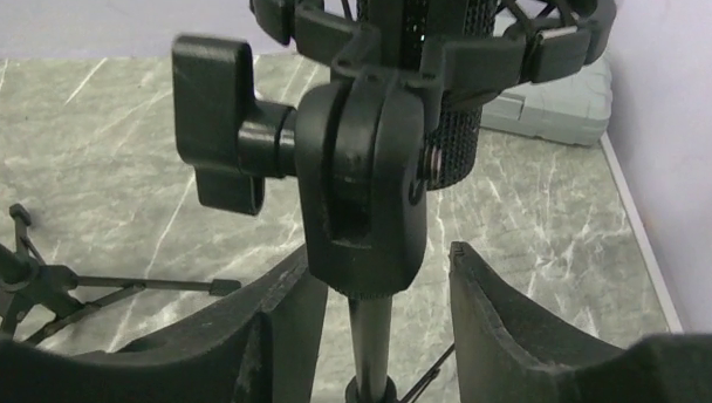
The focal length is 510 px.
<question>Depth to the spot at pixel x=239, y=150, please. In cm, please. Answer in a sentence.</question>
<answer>Seen from the camera, the spot at pixel x=239, y=150 lies at a depth of 7.2 centimetres.</answer>
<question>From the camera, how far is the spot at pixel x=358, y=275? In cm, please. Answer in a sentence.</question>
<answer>In camera coordinates, the spot at pixel x=358, y=275 has a depth of 8.1 centimetres.</answer>
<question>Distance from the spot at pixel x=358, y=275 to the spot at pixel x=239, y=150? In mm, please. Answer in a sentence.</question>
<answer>A string stretched from the spot at pixel x=239, y=150 to the spot at pixel x=358, y=275 would measure 27 millimetres.</answer>
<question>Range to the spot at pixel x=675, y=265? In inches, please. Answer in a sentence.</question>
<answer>Along the camera's viewing axis, the spot at pixel x=675, y=265 is 16.1 inches out.</answer>
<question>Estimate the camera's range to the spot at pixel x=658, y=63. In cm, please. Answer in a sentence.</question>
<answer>Measured from the camera, the spot at pixel x=658, y=63 is 42.0 centimetres away.</answer>
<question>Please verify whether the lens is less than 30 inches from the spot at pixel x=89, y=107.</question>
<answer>yes</answer>
